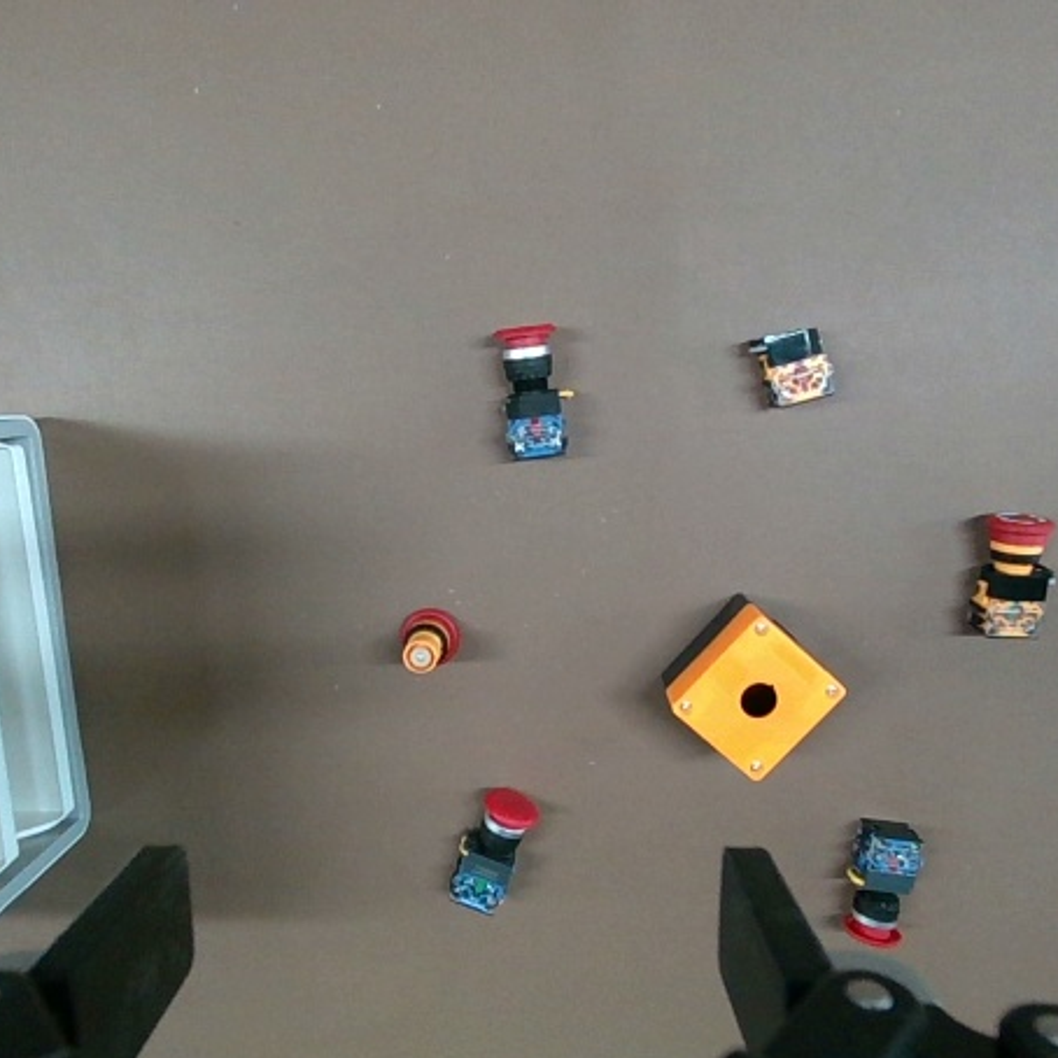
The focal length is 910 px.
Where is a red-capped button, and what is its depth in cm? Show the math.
Location: (511, 809)
Edge pixels: (491, 790), (531, 829)
Apparent size = √((531 - 491)² + (829 - 790)²) = 56 px
Real size ≈ 3.7 cm
Distance from the camera = focal length · real size / apparent size = 910 · 3.7 / 56 = 60.1 cm
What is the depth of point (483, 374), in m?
0.558
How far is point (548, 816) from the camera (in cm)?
61.4
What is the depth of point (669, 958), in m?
0.633
